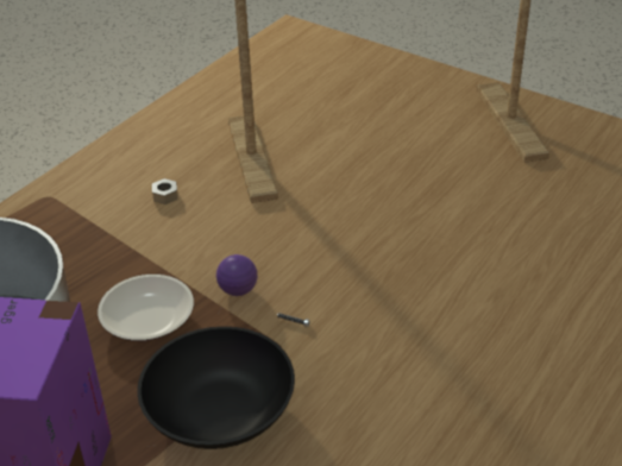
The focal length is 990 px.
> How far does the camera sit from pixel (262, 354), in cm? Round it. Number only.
86
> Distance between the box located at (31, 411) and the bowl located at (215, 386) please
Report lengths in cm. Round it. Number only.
22
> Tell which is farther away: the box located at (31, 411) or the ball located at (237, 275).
ball
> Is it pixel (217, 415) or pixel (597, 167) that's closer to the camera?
pixel (217, 415)
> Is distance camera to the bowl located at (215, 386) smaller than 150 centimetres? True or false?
true
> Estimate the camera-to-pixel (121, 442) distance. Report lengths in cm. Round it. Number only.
82
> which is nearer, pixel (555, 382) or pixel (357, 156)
pixel (555, 382)
